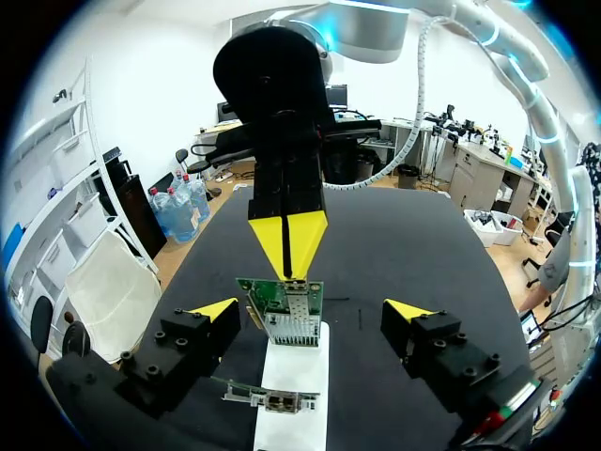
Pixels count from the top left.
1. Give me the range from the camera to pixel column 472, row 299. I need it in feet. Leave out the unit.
0.8
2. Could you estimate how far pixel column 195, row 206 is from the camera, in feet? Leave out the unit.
5.3
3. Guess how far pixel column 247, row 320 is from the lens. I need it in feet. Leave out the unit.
0.8
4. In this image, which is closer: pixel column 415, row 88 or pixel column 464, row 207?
pixel column 464, row 207
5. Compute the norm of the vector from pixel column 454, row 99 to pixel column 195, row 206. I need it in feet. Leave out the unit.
11.8
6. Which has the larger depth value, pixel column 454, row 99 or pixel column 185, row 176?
pixel column 454, row 99
